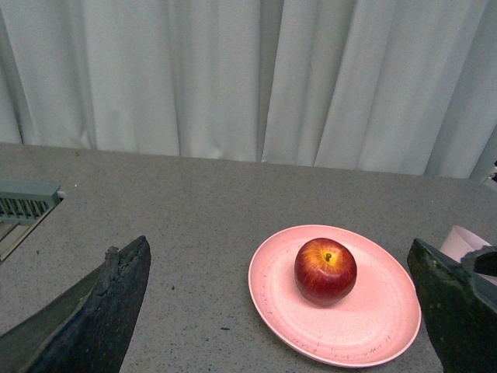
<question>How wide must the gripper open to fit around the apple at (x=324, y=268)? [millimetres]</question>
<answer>Looks like 82 millimetres.</answer>
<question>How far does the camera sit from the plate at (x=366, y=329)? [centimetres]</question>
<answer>38.4 centimetres or so.</answer>
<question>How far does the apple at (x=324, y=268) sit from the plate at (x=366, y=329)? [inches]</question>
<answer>~3.7 inches</answer>
